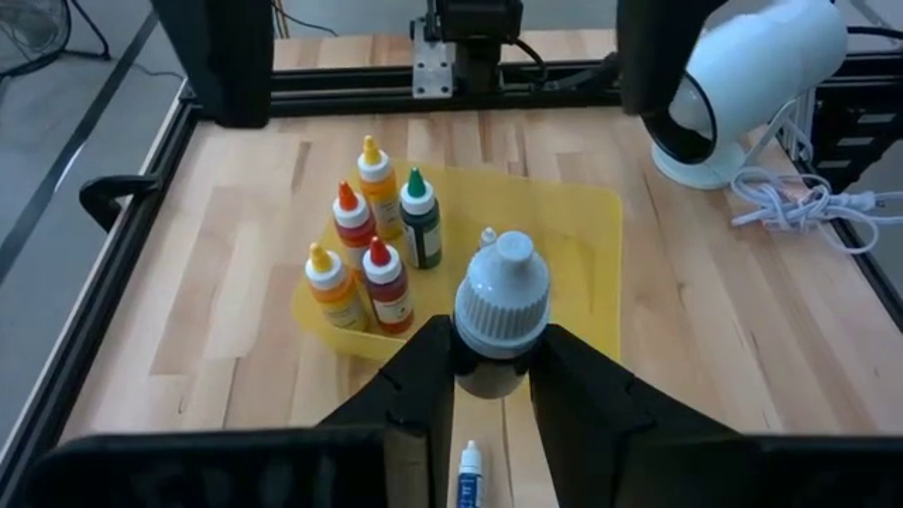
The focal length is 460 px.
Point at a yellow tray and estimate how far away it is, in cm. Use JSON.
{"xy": [566, 213], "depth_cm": 47.2}
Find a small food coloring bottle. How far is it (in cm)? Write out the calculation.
Position in the image: (333, 289)
Endpoints: (314, 298), (352, 279)
Size in pixels = √((352 − 314)² + (298 − 279)²) = 42 px
True size ≈ 3.2 cm
Distance = focal length × true size ÷ size in pixels = 460 × 3.2 ÷ 42 = 35.0 cm
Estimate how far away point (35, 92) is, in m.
2.008
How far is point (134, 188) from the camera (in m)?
0.481
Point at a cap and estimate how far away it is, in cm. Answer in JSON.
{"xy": [502, 305], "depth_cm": 7.6}
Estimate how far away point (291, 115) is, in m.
0.583
